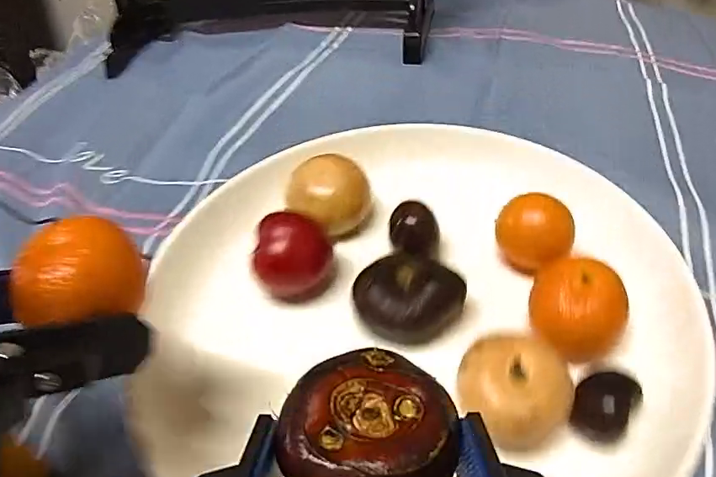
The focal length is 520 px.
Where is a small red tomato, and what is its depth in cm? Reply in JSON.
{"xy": [293, 254], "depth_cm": 22.9}
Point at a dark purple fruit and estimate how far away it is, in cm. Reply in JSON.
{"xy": [606, 399], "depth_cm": 18.0}
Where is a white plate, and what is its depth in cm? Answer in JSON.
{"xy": [232, 349], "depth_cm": 23.4}
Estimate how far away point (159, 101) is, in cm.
41.4
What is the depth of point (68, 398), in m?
0.22
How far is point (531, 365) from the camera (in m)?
0.18
